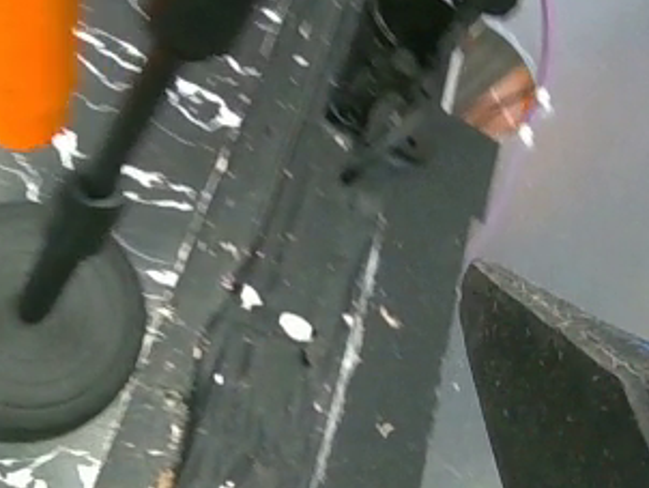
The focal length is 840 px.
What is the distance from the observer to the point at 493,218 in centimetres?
52.8

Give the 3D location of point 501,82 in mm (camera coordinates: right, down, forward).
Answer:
(119, -110, 580)

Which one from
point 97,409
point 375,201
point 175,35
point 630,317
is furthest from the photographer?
point 630,317

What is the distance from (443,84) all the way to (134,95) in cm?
37.0

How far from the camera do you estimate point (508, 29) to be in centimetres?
60.5

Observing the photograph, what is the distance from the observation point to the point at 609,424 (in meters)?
0.10

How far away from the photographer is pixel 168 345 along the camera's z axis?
1.339ft

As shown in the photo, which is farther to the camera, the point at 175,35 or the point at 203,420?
the point at 203,420

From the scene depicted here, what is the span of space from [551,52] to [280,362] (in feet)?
1.06

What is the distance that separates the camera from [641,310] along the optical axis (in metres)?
0.56

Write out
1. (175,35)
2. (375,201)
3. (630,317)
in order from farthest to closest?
(630,317) > (375,201) > (175,35)

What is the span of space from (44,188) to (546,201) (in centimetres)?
31.7

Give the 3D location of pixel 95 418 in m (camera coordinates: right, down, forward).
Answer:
(-0.103, 0.078, 0.378)

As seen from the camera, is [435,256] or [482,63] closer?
[435,256]

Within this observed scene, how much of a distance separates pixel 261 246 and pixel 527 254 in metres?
0.17

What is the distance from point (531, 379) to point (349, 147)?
0.39m

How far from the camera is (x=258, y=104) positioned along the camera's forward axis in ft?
1.59

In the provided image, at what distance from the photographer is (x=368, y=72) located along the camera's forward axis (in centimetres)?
52.2

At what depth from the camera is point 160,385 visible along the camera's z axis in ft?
1.31

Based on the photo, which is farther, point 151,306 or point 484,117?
point 484,117

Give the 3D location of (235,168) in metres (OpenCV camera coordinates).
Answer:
(-0.050, -0.042, 0.462)

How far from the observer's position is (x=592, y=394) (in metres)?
0.10

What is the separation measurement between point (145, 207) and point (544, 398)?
33.1 centimetres
